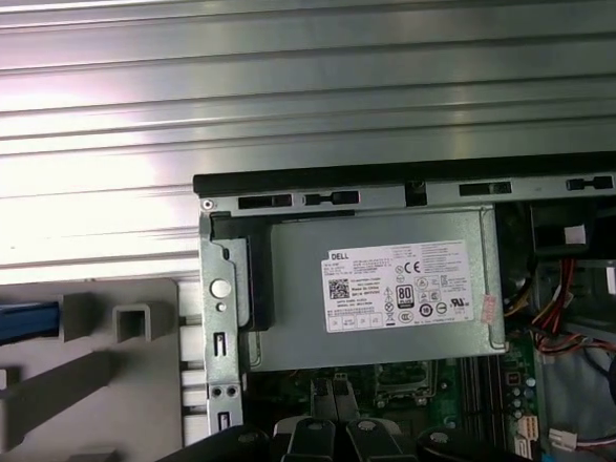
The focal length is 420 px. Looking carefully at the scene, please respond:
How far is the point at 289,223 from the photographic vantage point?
0.216 meters

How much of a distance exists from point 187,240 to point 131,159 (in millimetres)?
91

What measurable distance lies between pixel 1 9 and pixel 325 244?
0.402 metres

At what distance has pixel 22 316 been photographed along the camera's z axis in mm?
284

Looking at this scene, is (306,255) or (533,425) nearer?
(306,255)

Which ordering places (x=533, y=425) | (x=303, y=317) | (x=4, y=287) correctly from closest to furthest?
(x=303, y=317) < (x=533, y=425) < (x=4, y=287)

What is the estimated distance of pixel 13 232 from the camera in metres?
0.371

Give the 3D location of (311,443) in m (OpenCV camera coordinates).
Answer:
(0.001, 0.052, 0.100)

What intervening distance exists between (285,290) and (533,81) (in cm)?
33.3

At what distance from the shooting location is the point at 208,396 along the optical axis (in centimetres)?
19.5

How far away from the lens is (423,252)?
8.55 inches

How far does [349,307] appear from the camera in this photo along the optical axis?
21.5 centimetres

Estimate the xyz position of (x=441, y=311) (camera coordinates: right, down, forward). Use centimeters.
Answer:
(6.9, 4.2, 21.5)

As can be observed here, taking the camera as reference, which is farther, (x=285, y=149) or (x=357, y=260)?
(x=285, y=149)

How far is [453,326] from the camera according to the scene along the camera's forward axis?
215 mm

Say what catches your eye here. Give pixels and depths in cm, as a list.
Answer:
- disk [5, 323]: 26.8 cm
- grey fixture [127, 404]: 35.6 cm

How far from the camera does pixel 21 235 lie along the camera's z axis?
371mm

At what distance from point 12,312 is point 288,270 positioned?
8.02 inches
